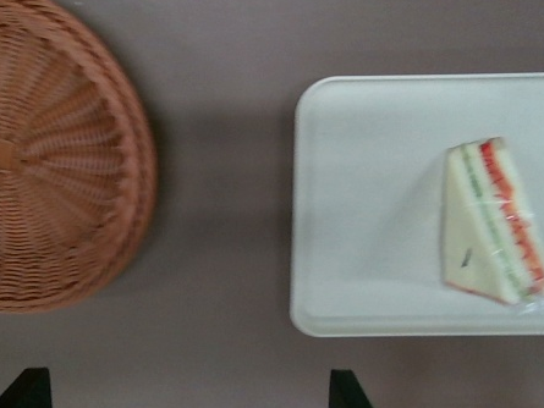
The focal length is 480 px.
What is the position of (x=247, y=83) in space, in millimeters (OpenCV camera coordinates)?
(-22, -106, 424)

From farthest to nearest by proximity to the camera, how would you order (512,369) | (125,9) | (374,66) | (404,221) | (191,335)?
(512,369) → (191,335) → (404,221) → (374,66) → (125,9)

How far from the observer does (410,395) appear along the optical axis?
551 mm

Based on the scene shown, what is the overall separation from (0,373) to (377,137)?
49.0 centimetres

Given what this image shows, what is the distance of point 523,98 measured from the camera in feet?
1.451

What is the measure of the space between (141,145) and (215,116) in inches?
3.33

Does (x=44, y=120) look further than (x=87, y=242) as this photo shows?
No

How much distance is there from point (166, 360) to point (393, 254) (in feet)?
0.895

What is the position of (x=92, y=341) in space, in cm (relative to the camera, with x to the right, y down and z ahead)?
(-20.0, 15.4, 50.7)

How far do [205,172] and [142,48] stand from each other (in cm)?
12.4

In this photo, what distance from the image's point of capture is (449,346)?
531 millimetres

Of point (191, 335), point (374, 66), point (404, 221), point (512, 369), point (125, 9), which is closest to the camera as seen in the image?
point (125, 9)

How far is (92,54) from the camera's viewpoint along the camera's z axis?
352 mm

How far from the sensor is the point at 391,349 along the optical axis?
1.735ft

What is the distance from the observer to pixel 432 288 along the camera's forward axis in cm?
50.4

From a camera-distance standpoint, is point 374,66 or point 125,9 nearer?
point 125,9

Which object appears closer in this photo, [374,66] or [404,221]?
[374,66]

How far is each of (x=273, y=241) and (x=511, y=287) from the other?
0.688 ft

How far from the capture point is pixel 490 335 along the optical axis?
20.81 inches

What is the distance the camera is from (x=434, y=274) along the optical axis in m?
0.499

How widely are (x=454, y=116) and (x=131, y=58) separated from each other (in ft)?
0.957

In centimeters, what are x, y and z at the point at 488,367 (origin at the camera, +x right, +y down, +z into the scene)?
(24.0, 18.3, 54.2)

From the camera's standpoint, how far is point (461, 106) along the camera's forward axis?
0.441m
